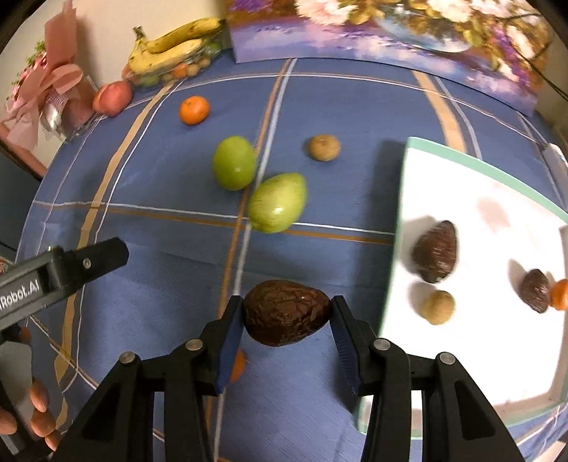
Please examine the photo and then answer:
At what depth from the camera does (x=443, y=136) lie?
0.631 ft

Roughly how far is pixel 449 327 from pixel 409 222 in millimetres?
91

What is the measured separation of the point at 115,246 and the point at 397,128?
0.27 meters

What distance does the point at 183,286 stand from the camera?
0.575 ft

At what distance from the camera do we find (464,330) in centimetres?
12.6

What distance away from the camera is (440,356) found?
61 mm

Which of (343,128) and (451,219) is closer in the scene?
(451,219)

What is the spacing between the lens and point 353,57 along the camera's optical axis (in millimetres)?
273

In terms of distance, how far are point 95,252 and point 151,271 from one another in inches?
3.85

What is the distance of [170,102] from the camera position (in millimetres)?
290

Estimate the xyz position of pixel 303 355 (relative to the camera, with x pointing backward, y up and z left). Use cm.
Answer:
(-14.4, -8.7, -1.4)

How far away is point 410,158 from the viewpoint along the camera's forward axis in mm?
184

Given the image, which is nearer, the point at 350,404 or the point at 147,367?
the point at 147,367

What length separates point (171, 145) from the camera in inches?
9.64

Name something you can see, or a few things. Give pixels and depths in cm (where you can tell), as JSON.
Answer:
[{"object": "tangerine", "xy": [194, 110], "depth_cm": 23.4}, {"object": "white tray", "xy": [473, 195], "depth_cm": 16.6}, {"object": "apple", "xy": [112, 97], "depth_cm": 29.5}, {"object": "small brown fruit", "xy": [324, 147], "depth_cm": 18.7}, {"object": "painting", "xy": [379, 27]}]

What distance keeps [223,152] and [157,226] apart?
0.10 m

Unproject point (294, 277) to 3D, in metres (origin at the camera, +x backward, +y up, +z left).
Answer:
(-0.167, -0.034, -0.008)

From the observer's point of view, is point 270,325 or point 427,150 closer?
point 270,325
